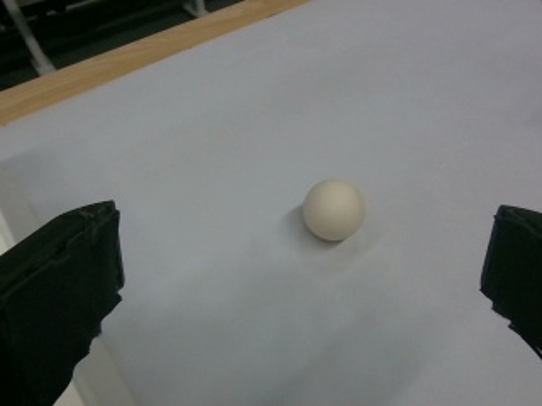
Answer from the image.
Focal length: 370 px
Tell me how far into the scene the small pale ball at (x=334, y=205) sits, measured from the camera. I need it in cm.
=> About 22.5 cm.
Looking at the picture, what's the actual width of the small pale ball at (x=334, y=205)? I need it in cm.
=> About 3.8 cm.
